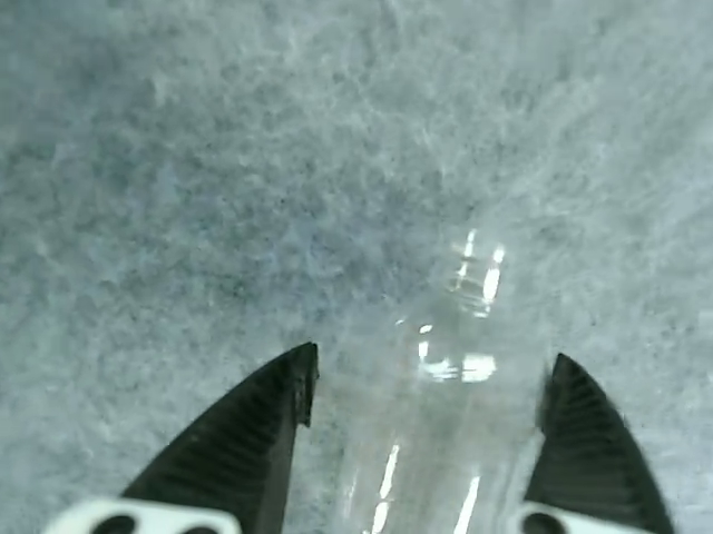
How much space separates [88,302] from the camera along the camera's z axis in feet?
0.43

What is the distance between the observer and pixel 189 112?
0.12 m

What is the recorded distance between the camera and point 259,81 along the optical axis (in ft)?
0.39

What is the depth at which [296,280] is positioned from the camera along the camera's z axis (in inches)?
5.11

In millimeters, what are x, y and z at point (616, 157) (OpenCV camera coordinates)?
(60, -27, 123)

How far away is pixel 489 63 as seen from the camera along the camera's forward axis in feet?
0.39

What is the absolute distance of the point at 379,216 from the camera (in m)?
0.13

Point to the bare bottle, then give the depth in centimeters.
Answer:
(440, 433), 14.1 centimeters

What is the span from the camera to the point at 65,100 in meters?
0.12

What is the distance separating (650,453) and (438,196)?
0.318 feet

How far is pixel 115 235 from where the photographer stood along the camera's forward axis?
126 mm

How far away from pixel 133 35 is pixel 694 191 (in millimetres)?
140

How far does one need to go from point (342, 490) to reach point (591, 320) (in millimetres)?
84

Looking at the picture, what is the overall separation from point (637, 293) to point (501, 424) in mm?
51

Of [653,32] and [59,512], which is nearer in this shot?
[653,32]

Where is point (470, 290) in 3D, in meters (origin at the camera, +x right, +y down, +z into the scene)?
(0.026, 0.006, 0.131)

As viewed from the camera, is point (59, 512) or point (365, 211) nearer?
point (365, 211)

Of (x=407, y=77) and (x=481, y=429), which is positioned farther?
(x=481, y=429)
